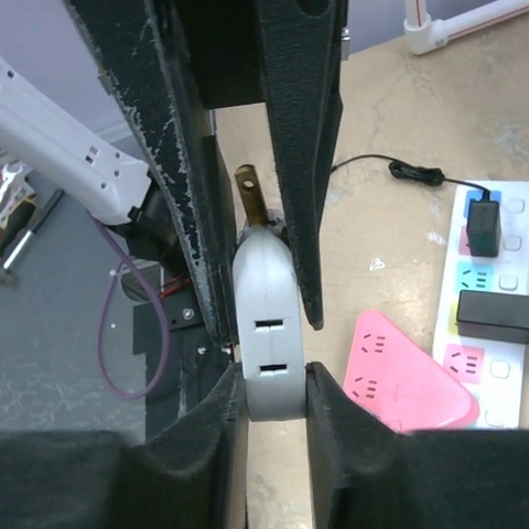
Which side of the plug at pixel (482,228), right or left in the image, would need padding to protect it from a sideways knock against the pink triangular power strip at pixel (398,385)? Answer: left
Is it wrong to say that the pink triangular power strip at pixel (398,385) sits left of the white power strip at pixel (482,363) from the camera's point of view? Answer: no
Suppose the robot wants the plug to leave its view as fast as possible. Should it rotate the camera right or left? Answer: left
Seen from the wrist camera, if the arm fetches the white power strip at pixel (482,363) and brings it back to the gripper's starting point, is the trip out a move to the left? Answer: no
